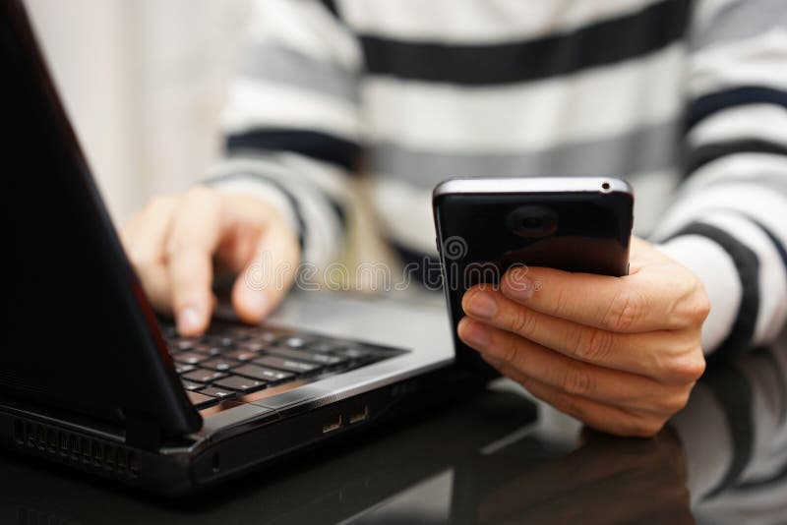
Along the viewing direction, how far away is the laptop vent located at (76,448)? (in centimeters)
Around 40.4 centimeters.

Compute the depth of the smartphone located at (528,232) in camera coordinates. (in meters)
Around 0.393 meters.

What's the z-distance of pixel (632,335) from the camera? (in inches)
Around 17.2 inches.

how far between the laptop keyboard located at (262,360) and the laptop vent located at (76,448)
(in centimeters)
Around 10.4 centimeters.

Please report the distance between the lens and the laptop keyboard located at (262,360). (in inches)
Around 19.1 inches.

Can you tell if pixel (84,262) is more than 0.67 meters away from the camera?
No.

